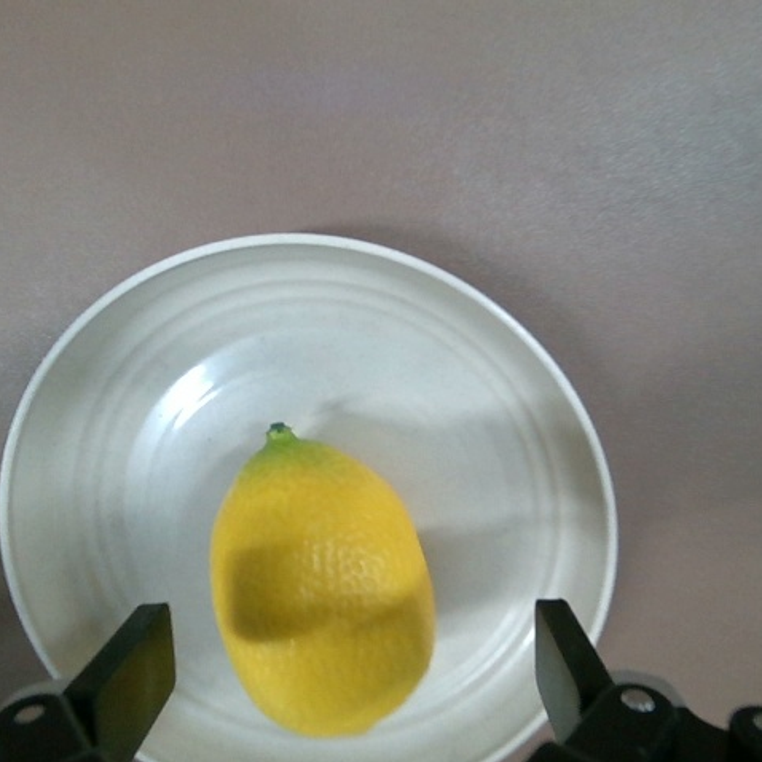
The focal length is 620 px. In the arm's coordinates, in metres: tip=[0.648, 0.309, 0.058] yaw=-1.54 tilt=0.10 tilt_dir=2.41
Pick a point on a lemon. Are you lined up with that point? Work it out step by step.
Lemon: pixel (322, 597)
Where the gripper would land: (355, 609)
Offset right in the picture ≈ -0.008 m
Offset up in the picture ≈ 0.006 m
Picture right, in the arm's axes = (cos(yaw), sin(yaw)) = (cos(-1.54), sin(-1.54)) = (0.031, -1.000)
Picture up, in the arm's axes = (-sin(yaw), cos(yaw)) = (1.000, 0.031)
Move = offset right · picture right + offset up · picture up = -0.008 · (0.031, -1.000) + 0.006 · (1.000, 0.031) = (0.006, 0.008) m
Goal = tip + move = (0.648, 0.309) + (0.006, 0.008) = (0.654, 0.317) m
Distance to move = √(0.006² + 0.008²) = 0.010 m
Lined up (within 0.02 m)? 0.010 < 0.02, so yes
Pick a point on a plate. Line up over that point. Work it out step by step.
Plate: pixel (340, 338)
Where the gripper would land: (355, 609)
Offset right in the picture ≈ -0.010 m
Offset up in the picture ≈ 0.066 m
Picture right, in the arm's axes = (cos(yaw), sin(yaw)) = (cos(-1.54), sin(-1.54)) = (0.031, -1.000)
Picture up, in the arm's axes = (-sin(yaw), cos(yaw)) = (1.000, 0.031)
Move = offset right · picture right + offset up · picture up = -0.010 · (0.031, -1.000) + 0.066 · (1.000, 0.031) = (0.066, 0.012) m
Goal = tip + move = (0.648, 0.309) + (0.066, 0.012) = (0.714, 0.321) m
Distance to move = √(0.066² + 0.012²) = 0.067 m
Lined up before the move (within 0.02 m)? 0.067 ≥ 0.02, so no
